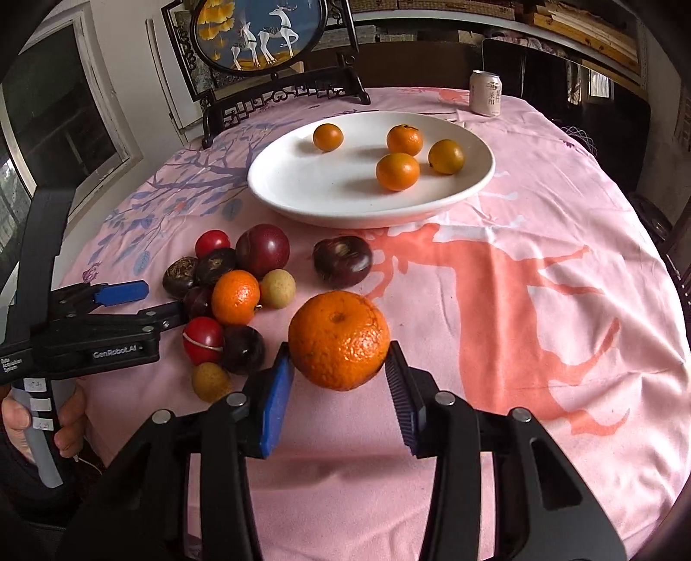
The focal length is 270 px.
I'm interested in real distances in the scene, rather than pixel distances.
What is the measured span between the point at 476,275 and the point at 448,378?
77mm

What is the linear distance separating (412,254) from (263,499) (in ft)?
0.600

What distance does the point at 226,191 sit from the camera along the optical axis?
0.309 m

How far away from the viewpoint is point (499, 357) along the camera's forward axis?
13.0 cm

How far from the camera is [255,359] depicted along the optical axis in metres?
0.140

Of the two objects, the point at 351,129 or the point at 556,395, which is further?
the point at 351,129

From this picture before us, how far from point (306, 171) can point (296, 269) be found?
147 millimetres

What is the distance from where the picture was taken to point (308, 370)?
4.04 inches

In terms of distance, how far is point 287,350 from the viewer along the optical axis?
110 mm

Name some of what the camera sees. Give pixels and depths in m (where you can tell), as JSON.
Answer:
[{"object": "drink can", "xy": [485, 92], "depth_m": 0.346}, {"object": "round painted screen", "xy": [258, 32]}, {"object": "white plate", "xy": [302, 190], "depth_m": 0.261}]

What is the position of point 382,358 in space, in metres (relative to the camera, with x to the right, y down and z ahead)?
(0.017, 0.032, 0.105)

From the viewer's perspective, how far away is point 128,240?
0.978 ft

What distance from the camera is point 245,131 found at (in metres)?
0.483

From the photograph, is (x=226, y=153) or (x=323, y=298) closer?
(x=323, y=298)

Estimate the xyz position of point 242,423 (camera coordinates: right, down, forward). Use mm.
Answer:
(-30, 43, 68)

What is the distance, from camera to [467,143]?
0.248 metres

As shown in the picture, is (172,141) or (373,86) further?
(172,141)

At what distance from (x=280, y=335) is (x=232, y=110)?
61.0 centimetres
